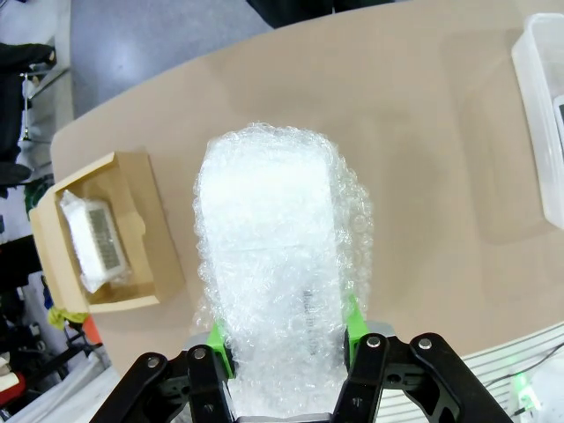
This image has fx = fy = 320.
Behind pixel (260, 330), at a greater camera distance, sits pixel (417, 101), by 302 millimetres.
From the look of it, pixel (280, 208) is 112 millimetres from the camera.
In this image, the depth of pixel (471, 321) is roughly 452 millimetres.
Of pixel (345, 100) and pixel (174, 305), the camera is farther from pixel (174, 305).
The scene depth at pixel (449, 360) is 93 millimetres.
